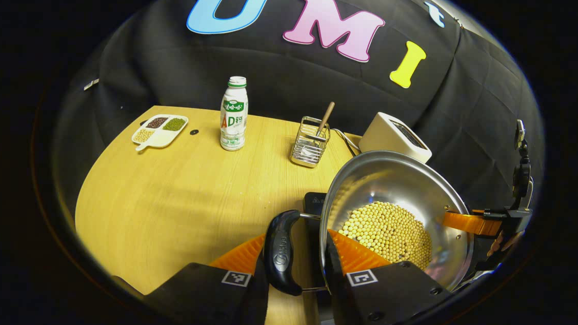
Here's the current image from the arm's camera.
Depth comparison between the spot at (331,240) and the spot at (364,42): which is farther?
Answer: spot at (364,42)
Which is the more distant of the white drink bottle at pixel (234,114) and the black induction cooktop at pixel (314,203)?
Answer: white drink bottle
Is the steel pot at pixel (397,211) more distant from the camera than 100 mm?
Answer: yes
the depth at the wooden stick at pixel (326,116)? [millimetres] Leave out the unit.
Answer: 424
